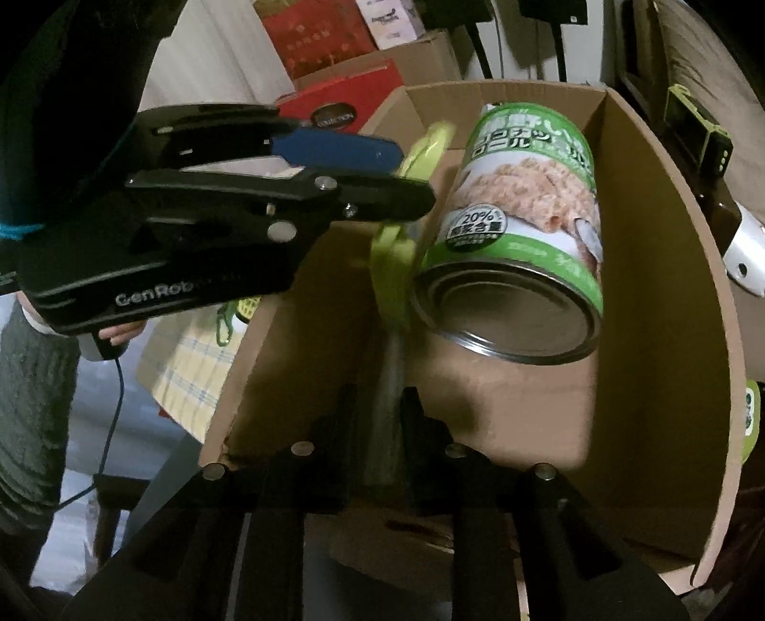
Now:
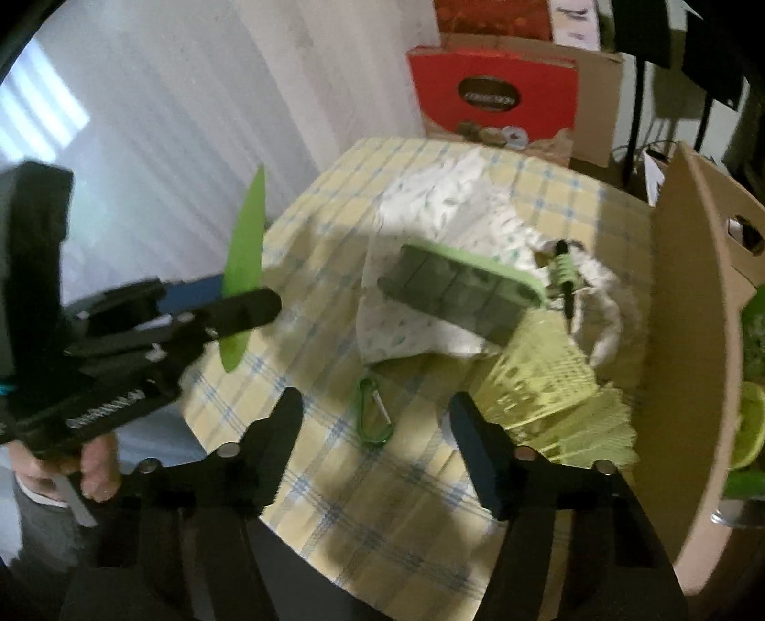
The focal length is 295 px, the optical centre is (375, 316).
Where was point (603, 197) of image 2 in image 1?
hidden
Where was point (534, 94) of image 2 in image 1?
[364, 103]
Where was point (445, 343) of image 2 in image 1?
hidden
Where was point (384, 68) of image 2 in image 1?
hidden
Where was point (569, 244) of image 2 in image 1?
hidden
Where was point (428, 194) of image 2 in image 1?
hidden
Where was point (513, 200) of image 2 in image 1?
hidden
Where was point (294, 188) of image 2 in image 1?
hidden
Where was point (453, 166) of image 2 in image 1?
hidden
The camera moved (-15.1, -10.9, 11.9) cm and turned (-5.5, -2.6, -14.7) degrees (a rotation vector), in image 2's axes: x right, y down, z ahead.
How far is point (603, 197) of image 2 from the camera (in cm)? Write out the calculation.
In image 1: hidden, so can't triangulate
Depth ≈ 20.2 cm
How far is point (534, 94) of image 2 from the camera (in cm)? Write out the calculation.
In image 1: (364, 103)
Lens distortion: too large to triangulate
Depth ≈ 33.8 cm
